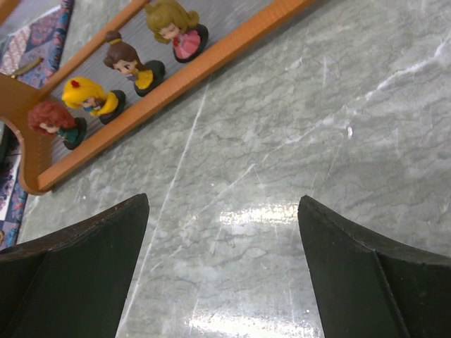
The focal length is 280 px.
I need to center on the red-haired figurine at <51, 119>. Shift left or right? left
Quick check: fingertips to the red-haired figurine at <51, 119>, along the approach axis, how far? 0.169 m
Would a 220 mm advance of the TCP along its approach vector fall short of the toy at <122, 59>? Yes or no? no
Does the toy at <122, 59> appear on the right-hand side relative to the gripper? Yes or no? no
